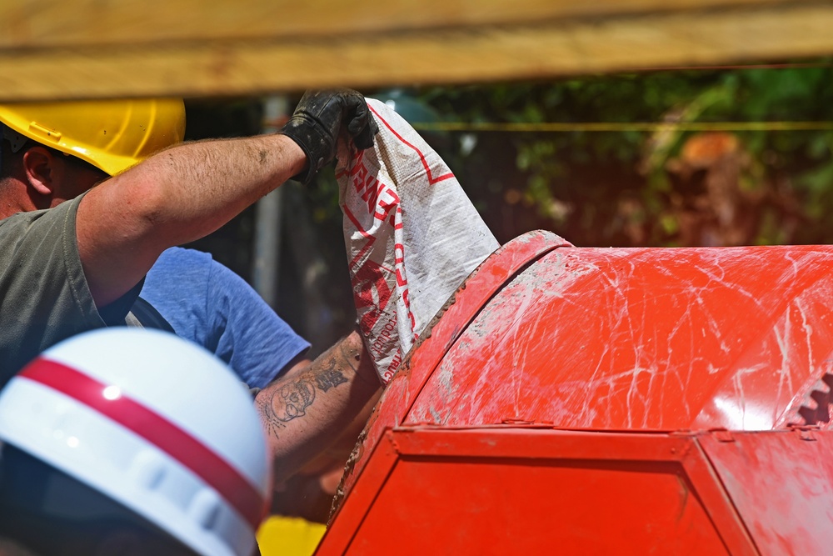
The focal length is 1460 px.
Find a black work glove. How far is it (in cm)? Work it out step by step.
Location: (328, 126)
Edges: (293, 177), (364, 99)
Size in pixels = sqrt((364 - 293)^2 + (177 - 99)^2) = 105 px
Actual size ≈ 17.7 cm
Depth = focal length * actual size / size in pixels = 1460 * 17.7 / 105 = 246.1 cm
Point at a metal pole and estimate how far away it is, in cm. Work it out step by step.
Location: (268, 220)
Edges: (265, 300), (275, 95)
Size in pixels = sqrt((275 - 265)^2 + (300 - 95)^2) = 205 px
Actual size ≈ 66.2 cm
Depth = focal length * actual size / size in pixels = 1460 * 66.2 / 205 = 471.5 cm
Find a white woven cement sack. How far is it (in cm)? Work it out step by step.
Location: (403, 236)
Edges: (388, 381), (393, 111)
Size in pixels = sqrt((393 - 388)^2 + (381 - 111)^2) = 270 px
Actual size ≈ 47.4 cm
Depth = focal length * actual size / size in pixels = 1460 * 47.4 / 270 = 256.3 cm
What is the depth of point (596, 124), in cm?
554.9
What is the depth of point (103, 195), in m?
2.283
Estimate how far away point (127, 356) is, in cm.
192.7
